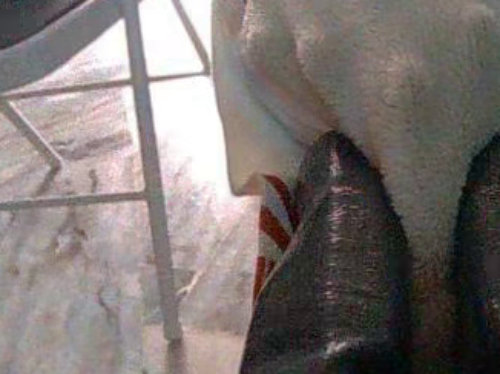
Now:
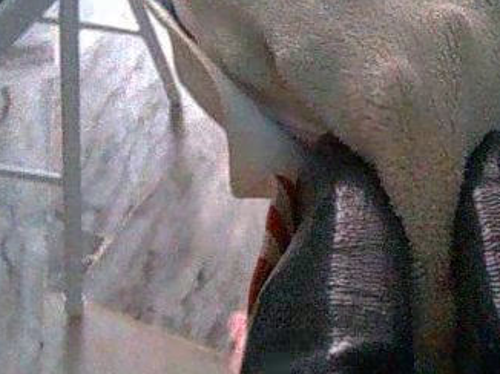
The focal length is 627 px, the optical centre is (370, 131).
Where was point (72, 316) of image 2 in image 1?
[172, 342]
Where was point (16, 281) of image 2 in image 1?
[114, 322]
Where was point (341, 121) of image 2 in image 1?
moved
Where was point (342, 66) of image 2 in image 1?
moved
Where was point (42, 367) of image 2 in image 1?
out of view
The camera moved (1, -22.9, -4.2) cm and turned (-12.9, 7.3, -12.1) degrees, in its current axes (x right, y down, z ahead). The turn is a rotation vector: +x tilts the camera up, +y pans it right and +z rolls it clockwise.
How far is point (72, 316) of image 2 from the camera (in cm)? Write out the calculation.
Match in image 1: (172, 342)
Lens distortion: small
Without the rotation = (172, 342) rotated by (12.9, -7.3, 12.1) degrees = (64, 147)
Parallax in y = 147 - 316 = -169 px
Pixels from centre = 147 - 131 = 16 px
Depth = (focal length * move down - pixels from centre * move ahead) / parallax = (627 * (-22.9) - 16 * (-4.2)) / (-169) = (-14358.3 - (-67.2)) / (-169) = -14291.1 / (-169) = 84.6 cm
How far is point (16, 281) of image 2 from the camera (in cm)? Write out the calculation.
Match in image 1: (114, 322)
Lens distortion: small
Without the rotation = (114, 322) rotated by (12.9, -7.3, 12.1) degrees = (5, 116)
Parallax in y = 116 - 281 = -165 px
Pixels from centre = 116 - 131 = -15 px
Depth = (focal length * move down - pixels from centre * move ahead) / parallax = (627 * (-22.9) - (-15) * (-4.2)) / (-165) = (-14358.3 - 63) / (-165) = -14421.3 / (-165) = 87.4 cm
